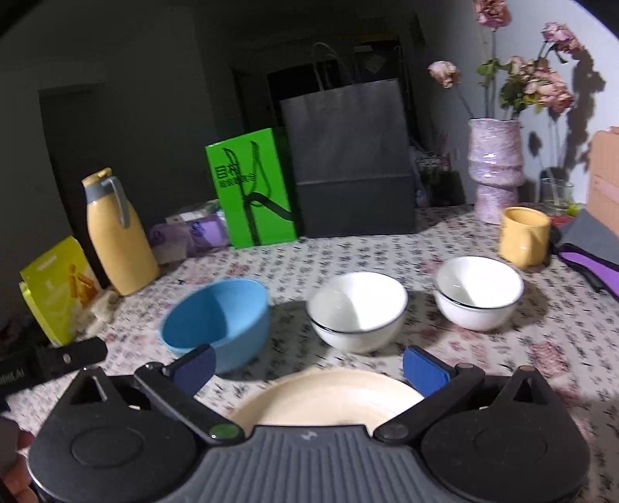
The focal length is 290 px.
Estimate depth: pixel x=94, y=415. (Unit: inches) 1.9 inches
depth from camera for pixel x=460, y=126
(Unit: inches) 58.8 inches
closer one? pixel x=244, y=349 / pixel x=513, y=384 pixel x=513, y=384
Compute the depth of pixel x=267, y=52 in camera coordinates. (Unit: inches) 127.7 inches
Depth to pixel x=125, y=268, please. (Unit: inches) 23.8 inches
